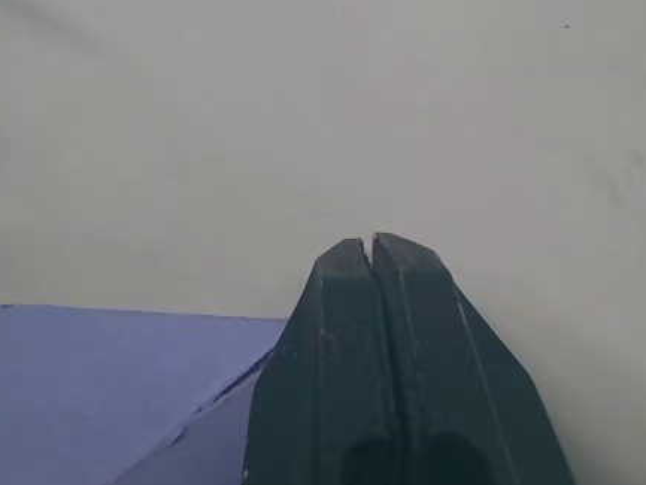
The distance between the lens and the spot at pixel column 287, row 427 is 6 centimeters.
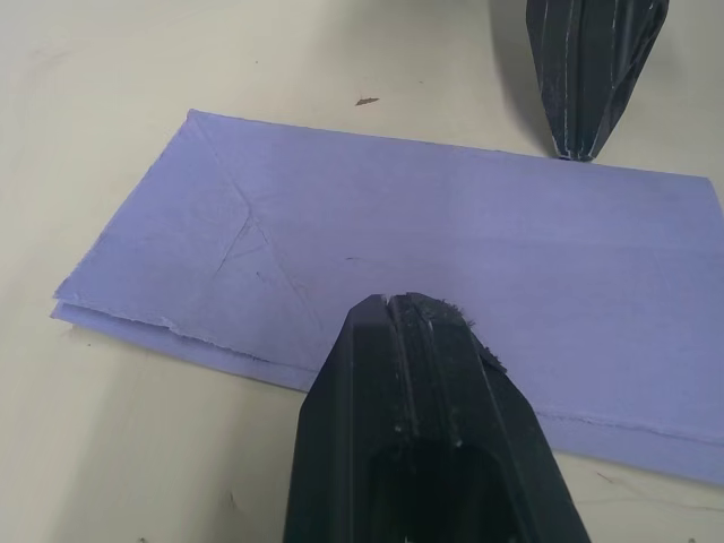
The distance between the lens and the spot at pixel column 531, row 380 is 9 centimeters.
